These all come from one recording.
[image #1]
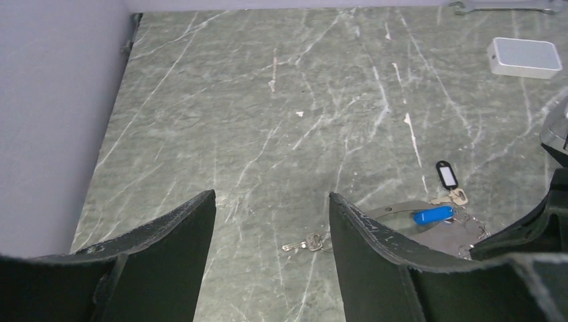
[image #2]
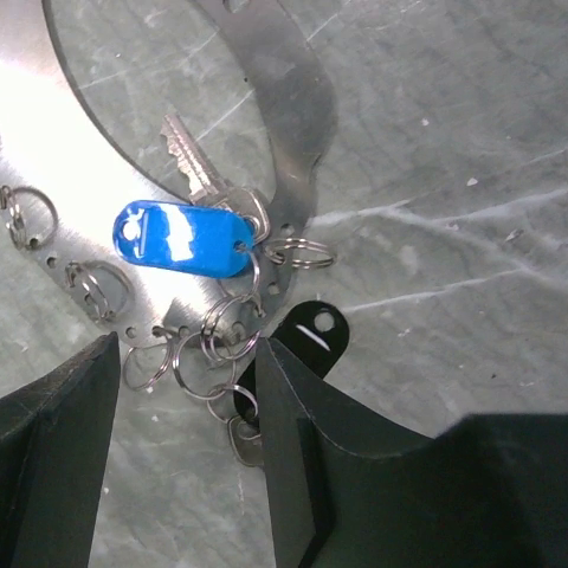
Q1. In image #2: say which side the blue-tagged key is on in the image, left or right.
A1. left

